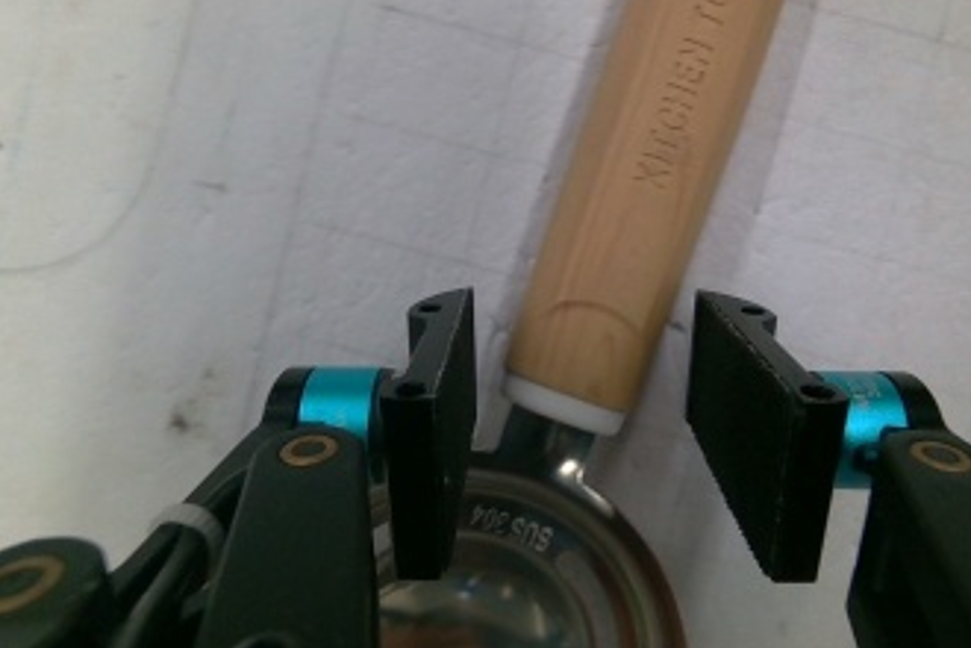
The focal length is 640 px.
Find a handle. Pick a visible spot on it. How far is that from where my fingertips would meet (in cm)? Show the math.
Where the fingertips would meet: pixel (578, 354), depth ~ 11.4 cm
Handle: pixel (651, 181), depth ~ 9.5 cm
Forward = object depth - fingertip depth = 9.5 - 11.4 = -1.9 cm
Right of the fingertips ~ 0.9 cm
Down from the fingertips ~ -2.7 cm
Straight-line distance = sqrt(forward**2 + right**2 + down**2) = sqrt((-1.9)**2 + 0.9**2 + (-2.7)**2) = 3.4 cm
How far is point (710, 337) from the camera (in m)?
0.09
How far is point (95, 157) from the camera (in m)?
0.11
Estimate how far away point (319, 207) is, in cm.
11.0
